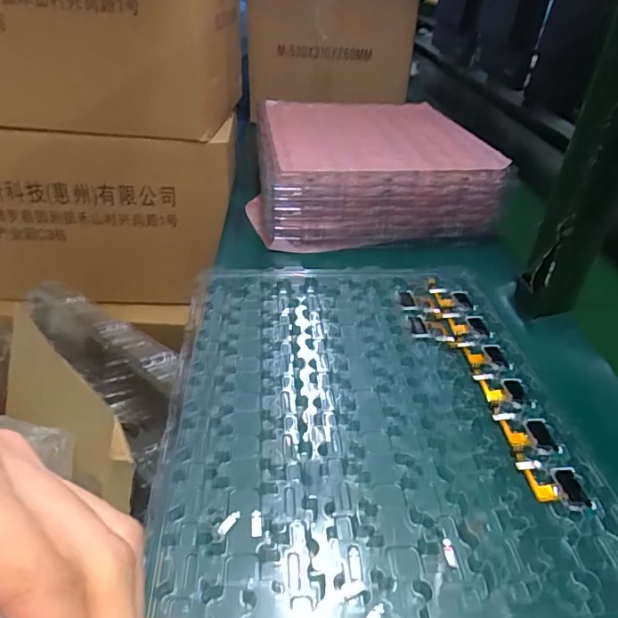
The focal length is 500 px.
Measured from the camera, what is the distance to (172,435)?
0.37 meters

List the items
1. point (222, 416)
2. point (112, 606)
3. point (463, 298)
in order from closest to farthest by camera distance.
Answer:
point (112, 606), point (222, 416), point (463, 298)

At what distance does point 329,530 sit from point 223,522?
0.07m

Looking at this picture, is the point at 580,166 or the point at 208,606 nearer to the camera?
the point at 208,606

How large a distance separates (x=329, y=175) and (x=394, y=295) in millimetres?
170

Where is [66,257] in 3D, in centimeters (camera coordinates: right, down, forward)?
(-37.2, -7.9, 77.3)

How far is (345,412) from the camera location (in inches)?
15.41

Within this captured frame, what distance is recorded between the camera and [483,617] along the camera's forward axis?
273mm

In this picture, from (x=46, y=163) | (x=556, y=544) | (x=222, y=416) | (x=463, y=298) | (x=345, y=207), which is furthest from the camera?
(x=46, y=163)

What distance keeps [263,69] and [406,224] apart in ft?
2.13

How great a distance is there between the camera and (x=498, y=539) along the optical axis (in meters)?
0.31

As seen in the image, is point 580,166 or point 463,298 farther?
point 463,298

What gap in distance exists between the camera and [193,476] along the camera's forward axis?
33.9 centimetres

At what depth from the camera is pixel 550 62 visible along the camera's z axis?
4.452 feet

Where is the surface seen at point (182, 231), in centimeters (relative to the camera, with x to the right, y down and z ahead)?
(-19.0, -11.8, 76.1)

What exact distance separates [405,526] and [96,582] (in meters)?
0.22

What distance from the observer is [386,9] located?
974mm

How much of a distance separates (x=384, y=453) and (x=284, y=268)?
0.851ft

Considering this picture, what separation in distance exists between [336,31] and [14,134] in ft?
2.03

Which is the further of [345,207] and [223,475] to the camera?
[345,207]

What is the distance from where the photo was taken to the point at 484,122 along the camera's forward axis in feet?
5.07

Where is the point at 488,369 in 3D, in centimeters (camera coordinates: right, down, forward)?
(15.7, 5.3, 44.0)

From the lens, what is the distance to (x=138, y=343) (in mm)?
603
